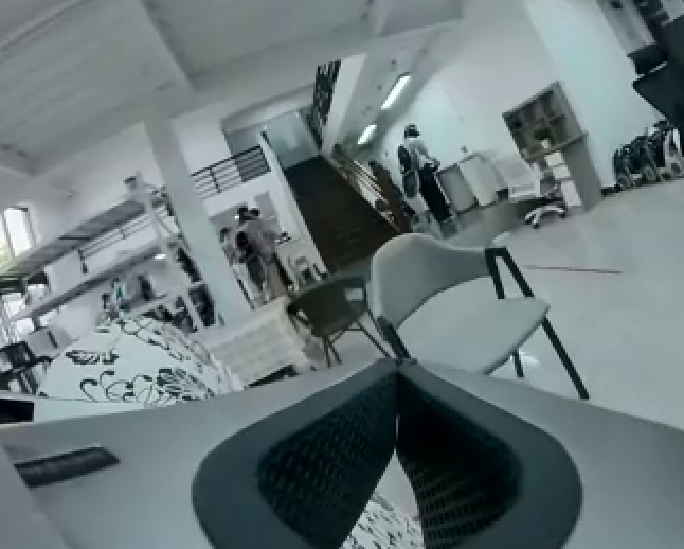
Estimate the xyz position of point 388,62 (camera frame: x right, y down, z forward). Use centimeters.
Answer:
(58.3, -299.1, 384.7)

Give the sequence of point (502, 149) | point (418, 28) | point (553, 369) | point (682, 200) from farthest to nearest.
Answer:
point (502, 149)
point (418, 28)
point (682, 200)
point (553, 369)

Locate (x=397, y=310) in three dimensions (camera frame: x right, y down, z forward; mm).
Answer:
(190, 130, 1127)

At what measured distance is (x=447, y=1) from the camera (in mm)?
2652

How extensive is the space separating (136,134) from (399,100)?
4478mm

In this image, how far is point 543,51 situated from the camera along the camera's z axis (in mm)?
2188

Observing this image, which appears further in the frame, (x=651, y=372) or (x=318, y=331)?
(x=318, y=331)

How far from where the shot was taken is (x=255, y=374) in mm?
1691

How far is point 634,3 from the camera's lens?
2.229 metres

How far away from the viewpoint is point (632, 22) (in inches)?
89.29

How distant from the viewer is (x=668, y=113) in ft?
3.625

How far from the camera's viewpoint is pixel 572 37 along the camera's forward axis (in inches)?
84.66

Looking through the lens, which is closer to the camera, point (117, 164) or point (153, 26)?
point (153, 26)

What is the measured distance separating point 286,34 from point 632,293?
342.7 cm

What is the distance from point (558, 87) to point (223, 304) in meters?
3.736

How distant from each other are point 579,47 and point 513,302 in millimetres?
3249

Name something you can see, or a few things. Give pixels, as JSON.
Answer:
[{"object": "chair", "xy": [454, 295]}]

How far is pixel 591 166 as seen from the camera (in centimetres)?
239.9
